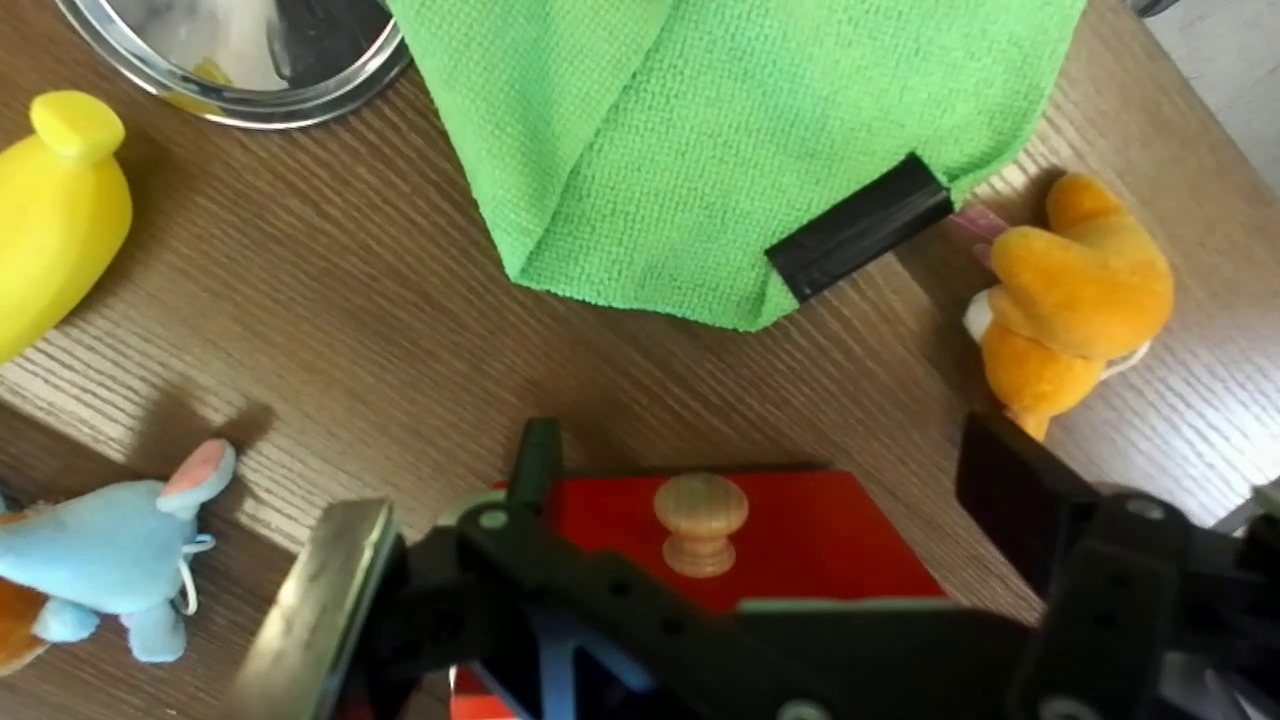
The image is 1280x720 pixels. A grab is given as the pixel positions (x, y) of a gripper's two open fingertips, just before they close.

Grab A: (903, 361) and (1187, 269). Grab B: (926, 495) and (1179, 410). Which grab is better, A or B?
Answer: A

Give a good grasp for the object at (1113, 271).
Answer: [[912, 345], [1176, 281]]

